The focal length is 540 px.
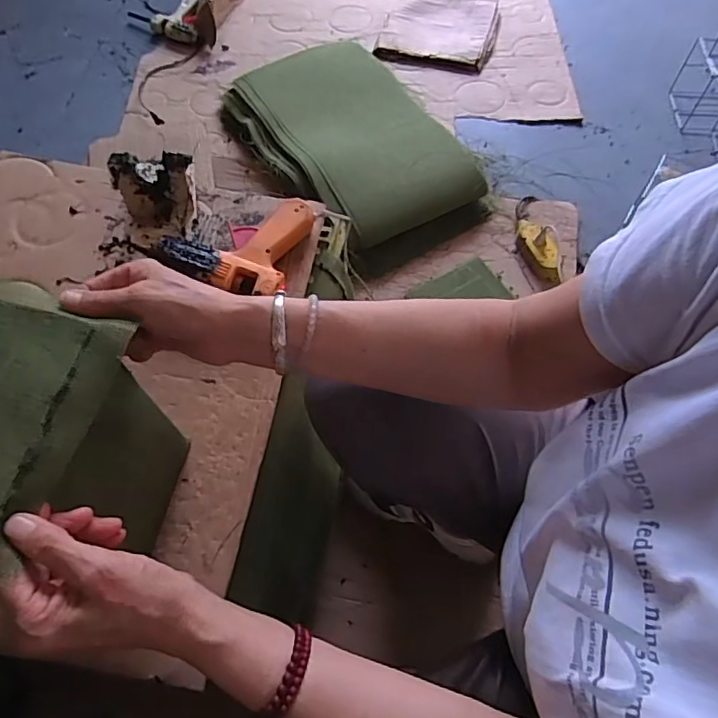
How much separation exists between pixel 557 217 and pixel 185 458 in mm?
893

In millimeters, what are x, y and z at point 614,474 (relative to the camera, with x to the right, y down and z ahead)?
(135, 61, 288)

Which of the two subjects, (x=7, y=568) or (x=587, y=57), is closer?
(x=7, y=568)

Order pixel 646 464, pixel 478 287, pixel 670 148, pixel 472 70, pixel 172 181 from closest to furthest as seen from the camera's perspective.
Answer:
pixel 646 464 < pixel 172 181 < pixel 478 287 < pixel 670 148 < pixel 472 70

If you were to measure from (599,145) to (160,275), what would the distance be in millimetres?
1169

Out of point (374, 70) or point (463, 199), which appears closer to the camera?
point (463, 199)

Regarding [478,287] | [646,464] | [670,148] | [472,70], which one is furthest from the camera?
[472,70]

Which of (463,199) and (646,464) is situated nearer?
(646,464)

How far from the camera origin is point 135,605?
0.297m

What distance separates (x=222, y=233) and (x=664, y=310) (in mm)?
546

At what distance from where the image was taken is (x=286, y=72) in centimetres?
121.6

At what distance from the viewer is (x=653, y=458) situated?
0.267 meters

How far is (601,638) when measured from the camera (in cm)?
26.6

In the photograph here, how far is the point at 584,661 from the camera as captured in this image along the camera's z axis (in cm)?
26.7

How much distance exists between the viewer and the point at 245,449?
56.8 cm

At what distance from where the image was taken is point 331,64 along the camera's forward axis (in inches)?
48.73

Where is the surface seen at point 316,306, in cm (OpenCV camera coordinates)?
(-3.0, -3.8, 38.4)

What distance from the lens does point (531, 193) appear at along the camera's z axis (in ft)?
3.767

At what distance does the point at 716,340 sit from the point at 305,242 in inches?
19.83

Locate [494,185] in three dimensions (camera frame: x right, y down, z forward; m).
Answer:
(0.293, -0.375, 1.165)

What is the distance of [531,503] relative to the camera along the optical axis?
1.259 ft

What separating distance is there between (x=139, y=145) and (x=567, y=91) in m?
1.012

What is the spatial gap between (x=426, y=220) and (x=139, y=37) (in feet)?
3.210
